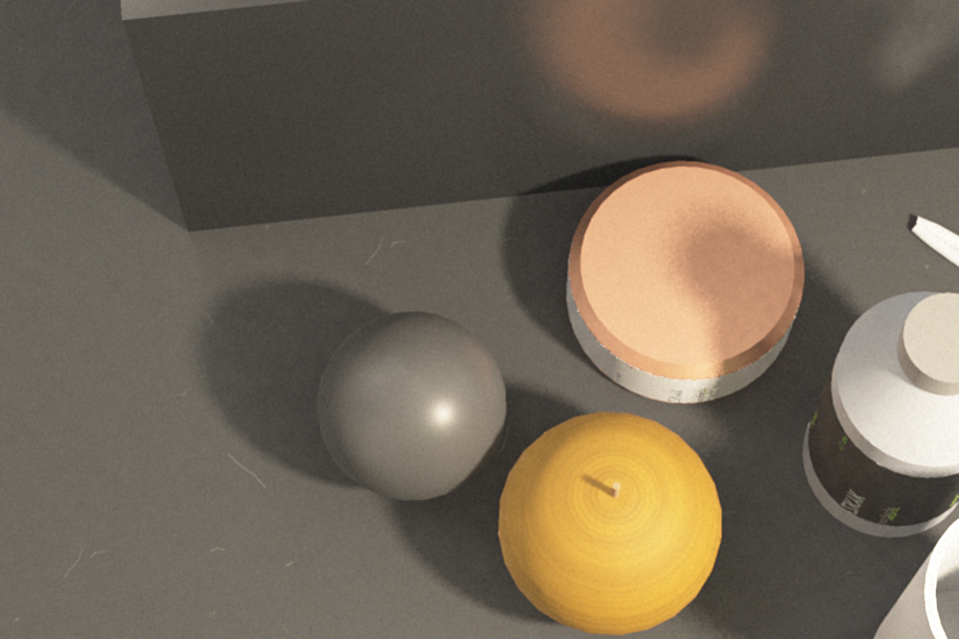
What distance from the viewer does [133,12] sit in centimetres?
71.9

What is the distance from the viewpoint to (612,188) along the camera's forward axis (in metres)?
0.847

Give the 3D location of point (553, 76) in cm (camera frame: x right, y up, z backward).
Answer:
(2.5, 8.3, -79.0)

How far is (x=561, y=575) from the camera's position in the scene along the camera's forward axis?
0.769 metres

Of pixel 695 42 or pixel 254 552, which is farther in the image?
pixel 254 552

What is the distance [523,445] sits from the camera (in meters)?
0.847

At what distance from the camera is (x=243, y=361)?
85.8 cm

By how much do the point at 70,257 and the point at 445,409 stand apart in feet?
0.577

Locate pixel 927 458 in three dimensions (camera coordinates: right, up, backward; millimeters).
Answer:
(145, -45, -750)

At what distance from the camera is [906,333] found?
0.727 meters

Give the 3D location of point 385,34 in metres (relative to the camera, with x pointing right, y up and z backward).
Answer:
(-0.030, 0.092, -0.747)

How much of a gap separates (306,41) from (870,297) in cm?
24.9

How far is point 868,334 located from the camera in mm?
758

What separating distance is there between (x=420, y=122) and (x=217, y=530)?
6.49 inches

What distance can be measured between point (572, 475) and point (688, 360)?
7.6 centimetres

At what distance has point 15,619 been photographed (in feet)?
2.705

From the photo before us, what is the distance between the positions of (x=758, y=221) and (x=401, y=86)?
146mm

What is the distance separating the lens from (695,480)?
0.780 m

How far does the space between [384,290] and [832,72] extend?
0.185 m
